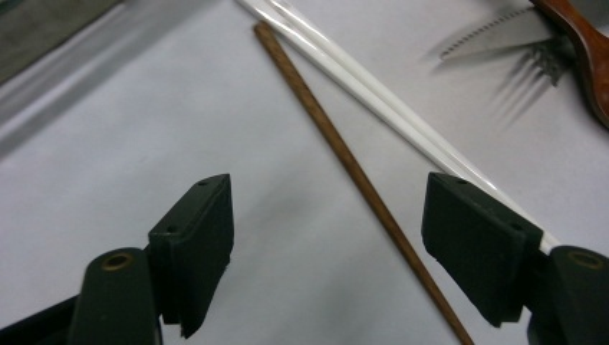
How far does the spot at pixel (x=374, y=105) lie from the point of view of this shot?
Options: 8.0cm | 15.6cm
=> 15.6cm
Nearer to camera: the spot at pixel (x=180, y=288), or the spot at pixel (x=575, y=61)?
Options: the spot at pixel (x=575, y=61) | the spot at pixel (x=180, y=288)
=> the spot at pixel (x=180, y=288)
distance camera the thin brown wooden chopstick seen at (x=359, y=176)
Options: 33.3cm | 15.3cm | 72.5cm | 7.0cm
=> 15.3cm
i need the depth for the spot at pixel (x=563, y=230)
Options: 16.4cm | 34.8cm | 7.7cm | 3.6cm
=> 16.4cm
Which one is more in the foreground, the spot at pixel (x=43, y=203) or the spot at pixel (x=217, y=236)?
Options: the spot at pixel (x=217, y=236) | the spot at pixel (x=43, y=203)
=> the spot at pixel (x=217, y=236)
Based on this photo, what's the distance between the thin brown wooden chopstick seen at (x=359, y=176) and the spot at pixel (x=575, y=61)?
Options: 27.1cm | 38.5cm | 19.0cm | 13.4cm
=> 13.4cm
